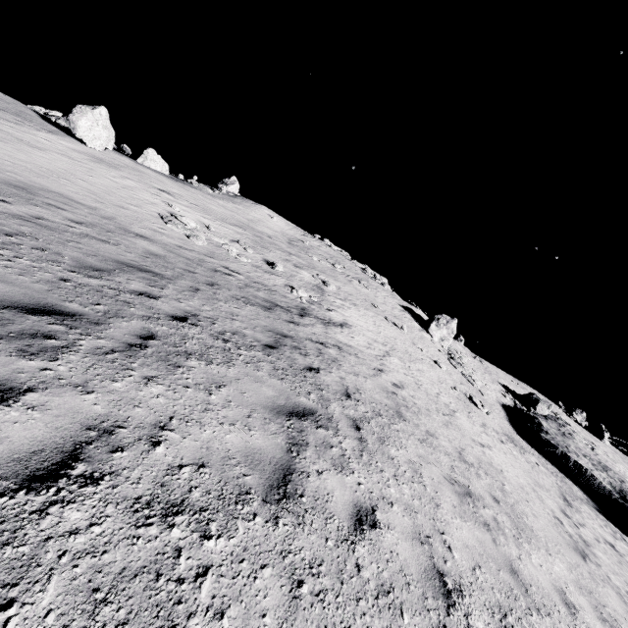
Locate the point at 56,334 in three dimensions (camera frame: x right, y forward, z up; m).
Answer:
(-3.30, 4.03, -0.26)

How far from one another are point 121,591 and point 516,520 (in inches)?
315

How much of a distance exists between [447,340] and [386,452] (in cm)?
3059

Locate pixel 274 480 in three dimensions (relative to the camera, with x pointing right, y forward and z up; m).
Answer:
(-0.46, 3.64, -1.93)

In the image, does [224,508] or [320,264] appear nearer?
[224,508]

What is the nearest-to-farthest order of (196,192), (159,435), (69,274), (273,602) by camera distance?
(273,602) < (159,435) < (69,274) < (196,192)

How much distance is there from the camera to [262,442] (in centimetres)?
416

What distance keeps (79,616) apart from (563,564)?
8426 millimetres

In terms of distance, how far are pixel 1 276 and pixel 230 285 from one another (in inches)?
293

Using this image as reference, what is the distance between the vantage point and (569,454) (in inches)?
866

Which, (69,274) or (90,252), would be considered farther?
(90,252)

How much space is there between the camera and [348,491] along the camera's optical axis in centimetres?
420

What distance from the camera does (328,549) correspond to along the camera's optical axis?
3.17 m

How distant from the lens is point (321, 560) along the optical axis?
118 inches

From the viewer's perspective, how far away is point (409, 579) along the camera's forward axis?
3385 mm

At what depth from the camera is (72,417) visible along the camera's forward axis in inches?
117

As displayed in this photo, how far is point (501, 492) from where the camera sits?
320 inches

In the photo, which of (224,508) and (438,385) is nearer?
(224,508)

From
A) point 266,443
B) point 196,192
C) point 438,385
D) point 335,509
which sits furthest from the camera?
point 196,192

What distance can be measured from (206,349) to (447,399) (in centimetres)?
1501

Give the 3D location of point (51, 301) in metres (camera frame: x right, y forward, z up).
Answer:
(-3.92, 4.69, 0.18)

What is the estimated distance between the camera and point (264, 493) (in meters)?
3.39

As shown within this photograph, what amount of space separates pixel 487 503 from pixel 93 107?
2664cm
